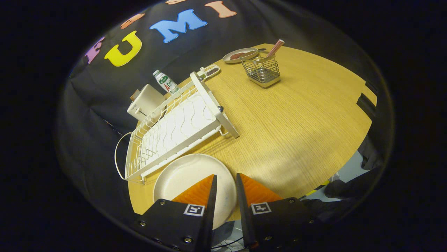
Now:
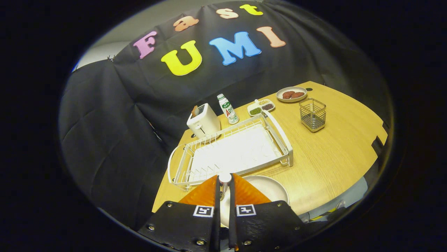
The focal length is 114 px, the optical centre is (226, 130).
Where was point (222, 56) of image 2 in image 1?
[163, 35]
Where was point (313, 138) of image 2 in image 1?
[265, 95]
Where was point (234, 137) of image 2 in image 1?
[175, 112]
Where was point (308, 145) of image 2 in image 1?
[259, 105]
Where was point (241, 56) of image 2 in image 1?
[183, 31]
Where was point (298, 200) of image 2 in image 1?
hidden
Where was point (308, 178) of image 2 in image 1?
[266, 152]
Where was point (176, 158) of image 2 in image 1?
[133, 151]
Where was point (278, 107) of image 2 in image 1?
[224, 70]
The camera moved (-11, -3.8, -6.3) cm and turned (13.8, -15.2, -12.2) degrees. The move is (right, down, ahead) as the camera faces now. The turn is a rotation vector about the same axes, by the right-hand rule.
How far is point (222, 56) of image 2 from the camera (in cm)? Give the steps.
Same point in image 1: (163, 35)
Lens distortion: too large to triangulate
Depth by eye: about 68.6 cm
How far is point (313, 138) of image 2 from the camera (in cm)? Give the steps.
Same point in image 1: (265, 95)
Lens distortion: too large to triangulate
Depth by eye: about 29.6 cm
